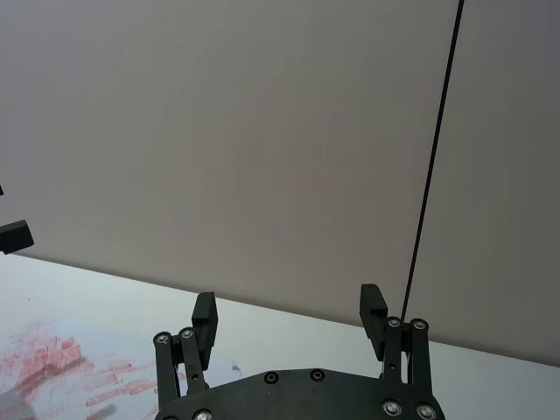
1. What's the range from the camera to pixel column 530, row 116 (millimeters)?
317mm
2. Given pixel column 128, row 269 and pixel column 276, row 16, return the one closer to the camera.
Pixel column 276, row 16
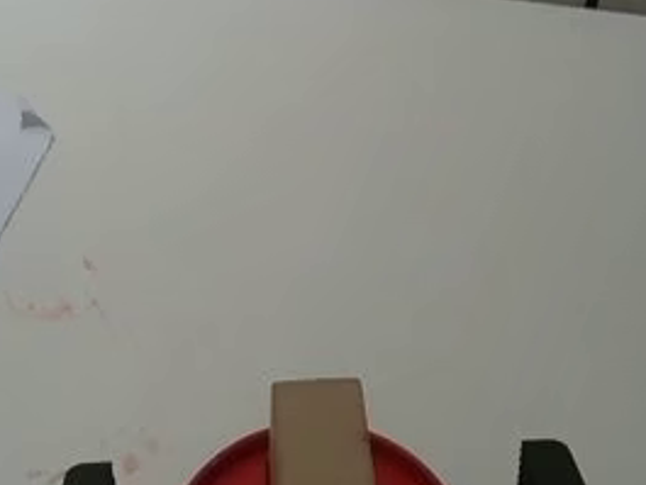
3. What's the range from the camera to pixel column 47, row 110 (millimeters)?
317mm
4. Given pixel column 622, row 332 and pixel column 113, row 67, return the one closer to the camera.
Pixel column 622, row 332
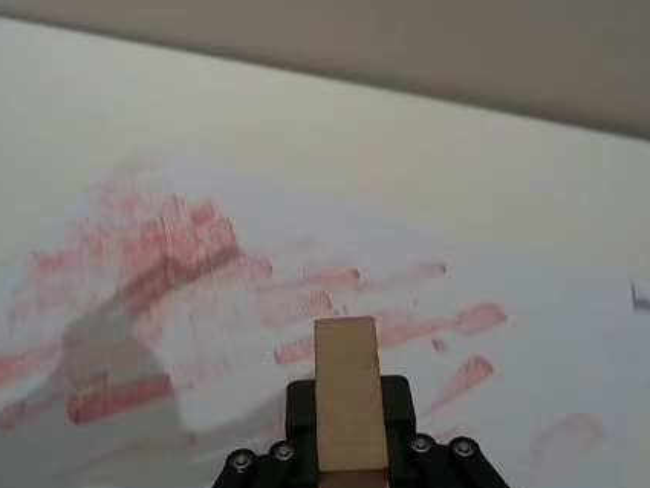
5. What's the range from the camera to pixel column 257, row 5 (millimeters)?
380mm
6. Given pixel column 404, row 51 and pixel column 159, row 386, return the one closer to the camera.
Pixel column 159, row 386
